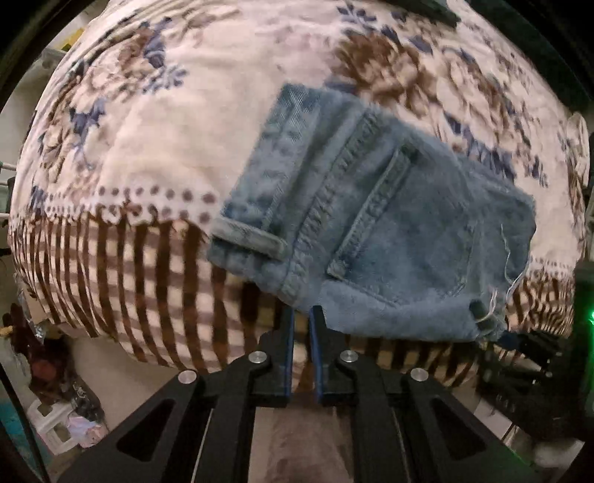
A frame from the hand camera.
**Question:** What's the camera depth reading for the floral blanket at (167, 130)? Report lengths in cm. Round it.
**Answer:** Approximately 18 cm.

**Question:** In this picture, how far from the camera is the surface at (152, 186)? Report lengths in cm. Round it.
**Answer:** Estimated at 18 cm.

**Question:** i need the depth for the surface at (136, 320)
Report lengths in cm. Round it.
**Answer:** It's 19 cm away.

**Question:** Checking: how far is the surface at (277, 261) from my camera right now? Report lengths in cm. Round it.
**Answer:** It's 14 cm away.

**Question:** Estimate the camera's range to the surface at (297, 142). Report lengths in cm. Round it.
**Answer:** Maybe 14 cm.

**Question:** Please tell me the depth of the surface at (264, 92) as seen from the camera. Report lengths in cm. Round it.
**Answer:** Estimated at 18 cm.

